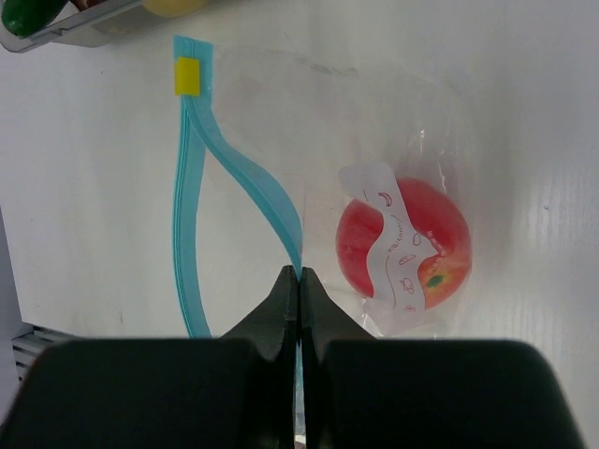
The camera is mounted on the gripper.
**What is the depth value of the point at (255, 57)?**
about 31.4 cm

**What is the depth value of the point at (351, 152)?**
about 28.4 cm

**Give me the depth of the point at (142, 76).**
about 38.5 cm

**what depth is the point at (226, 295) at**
about 37.1 cm

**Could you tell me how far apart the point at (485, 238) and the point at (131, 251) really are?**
about 38.2 cm

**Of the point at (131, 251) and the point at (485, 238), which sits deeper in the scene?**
the point at (131, 251)

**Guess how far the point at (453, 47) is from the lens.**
about 23.8 cm

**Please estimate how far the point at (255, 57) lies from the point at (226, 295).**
about 22.5 cm

